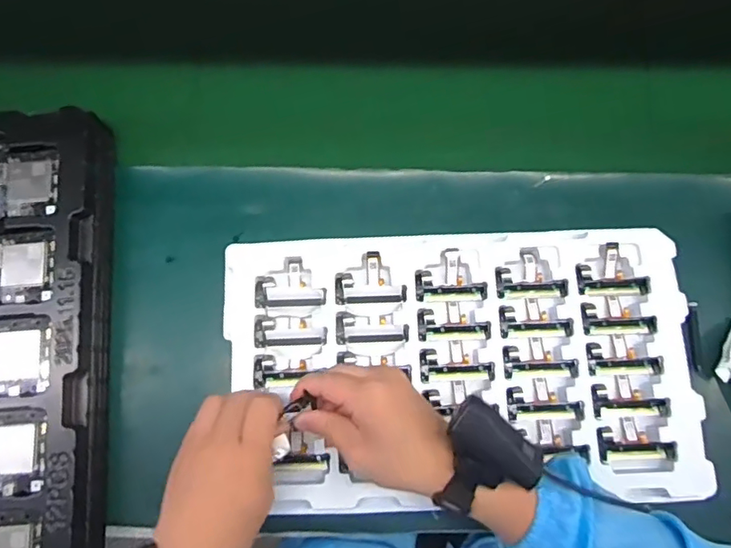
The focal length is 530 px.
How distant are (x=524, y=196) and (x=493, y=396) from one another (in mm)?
206

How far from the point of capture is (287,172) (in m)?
0.532

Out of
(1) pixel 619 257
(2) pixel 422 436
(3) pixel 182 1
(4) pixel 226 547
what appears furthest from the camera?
(3) pixel 182 1

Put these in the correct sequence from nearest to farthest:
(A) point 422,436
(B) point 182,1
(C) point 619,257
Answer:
(A) point 422,436 → (C) point 619,257 → (B) point 182,1

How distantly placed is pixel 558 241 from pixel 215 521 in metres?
0.383

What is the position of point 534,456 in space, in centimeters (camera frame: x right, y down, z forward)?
(11.9, 12.9, 38.1)

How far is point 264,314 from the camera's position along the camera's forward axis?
512 millimetres

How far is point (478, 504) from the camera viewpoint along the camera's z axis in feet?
1.338

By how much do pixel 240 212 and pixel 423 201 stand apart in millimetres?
187

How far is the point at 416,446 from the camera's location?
403 millimetres

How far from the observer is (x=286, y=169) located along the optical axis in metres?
0.532

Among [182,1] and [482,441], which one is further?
[182,1]

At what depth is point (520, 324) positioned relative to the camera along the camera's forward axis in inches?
20.17

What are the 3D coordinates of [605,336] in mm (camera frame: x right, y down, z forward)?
(228, 59, 514)

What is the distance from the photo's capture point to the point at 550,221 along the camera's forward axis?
0.554 meters

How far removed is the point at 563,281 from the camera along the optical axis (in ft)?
1.686

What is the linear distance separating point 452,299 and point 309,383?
17.0 centimetres

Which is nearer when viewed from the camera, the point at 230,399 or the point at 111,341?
the point at 230,399

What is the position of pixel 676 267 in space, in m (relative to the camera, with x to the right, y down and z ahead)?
(0.304, -0.006, 0.528)

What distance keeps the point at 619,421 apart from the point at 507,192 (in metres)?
0.242

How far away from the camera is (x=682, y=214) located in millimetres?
535

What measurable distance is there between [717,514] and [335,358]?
0.368 metres
